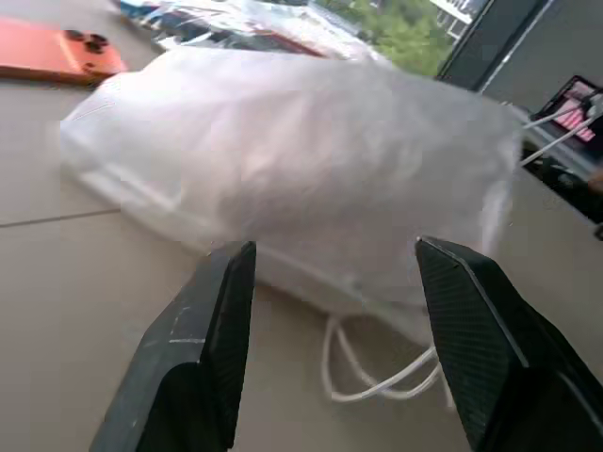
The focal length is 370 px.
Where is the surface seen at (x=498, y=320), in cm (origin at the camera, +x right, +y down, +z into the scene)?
(3.4, 1.6, 6.4)

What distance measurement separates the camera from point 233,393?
2.74 inches

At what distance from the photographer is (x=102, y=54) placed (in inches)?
13.29

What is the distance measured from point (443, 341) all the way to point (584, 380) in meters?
0.030

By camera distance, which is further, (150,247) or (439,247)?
(150,247)

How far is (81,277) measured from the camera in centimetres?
17.5

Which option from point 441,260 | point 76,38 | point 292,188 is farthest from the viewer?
point 76,38

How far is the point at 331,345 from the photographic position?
195 mm

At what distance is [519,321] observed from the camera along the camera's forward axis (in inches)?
2.49

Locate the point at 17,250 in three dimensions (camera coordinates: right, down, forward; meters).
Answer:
(-0.132, 0.011, 0.172)

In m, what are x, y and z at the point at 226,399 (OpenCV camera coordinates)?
(-0.013, 0.031, 0.066)

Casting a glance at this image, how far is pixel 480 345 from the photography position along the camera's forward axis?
6.8 centimetres

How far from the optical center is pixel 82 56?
12.67 inches

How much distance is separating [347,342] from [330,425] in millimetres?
45

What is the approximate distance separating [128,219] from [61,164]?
0.196 feet

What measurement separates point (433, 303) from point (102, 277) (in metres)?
0.156

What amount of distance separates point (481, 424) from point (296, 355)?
0.414 feet

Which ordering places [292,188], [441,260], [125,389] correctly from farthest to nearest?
[292,188] > [441,260] > [125,389]

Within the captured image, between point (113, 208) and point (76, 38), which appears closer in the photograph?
point (113, 208)

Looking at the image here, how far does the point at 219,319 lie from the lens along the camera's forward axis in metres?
0.065

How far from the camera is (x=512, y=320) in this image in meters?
0.063

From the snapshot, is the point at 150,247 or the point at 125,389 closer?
the point at 125,389

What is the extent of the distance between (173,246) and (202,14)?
328 mm
